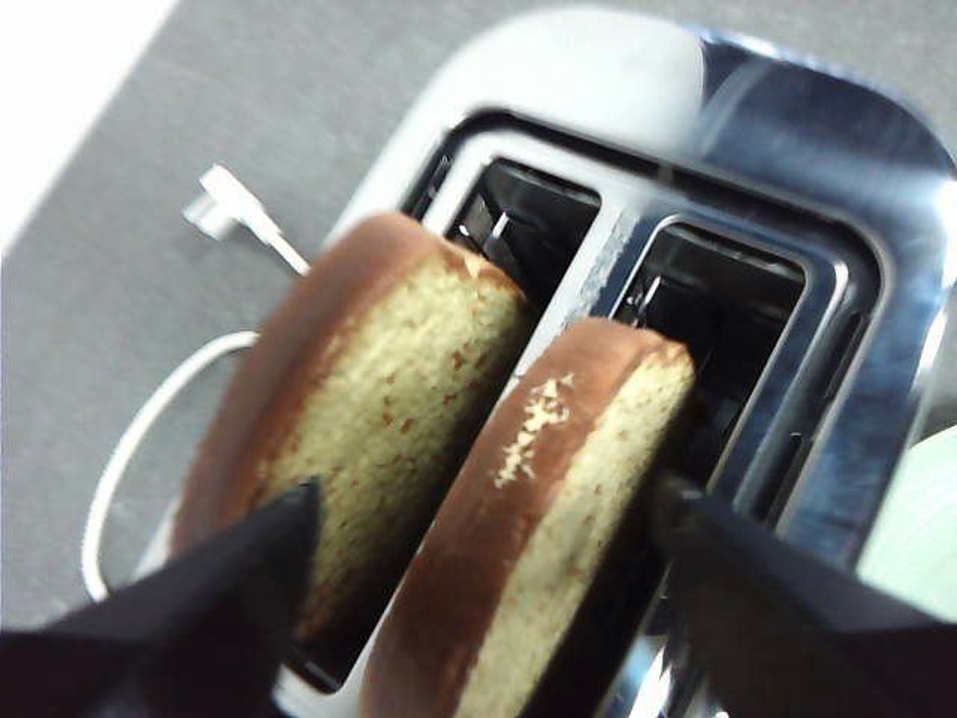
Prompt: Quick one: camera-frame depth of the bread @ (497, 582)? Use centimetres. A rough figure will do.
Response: 12

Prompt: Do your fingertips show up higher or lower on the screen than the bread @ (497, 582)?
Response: higher

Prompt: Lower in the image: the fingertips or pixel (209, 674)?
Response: pixel (209, 674)

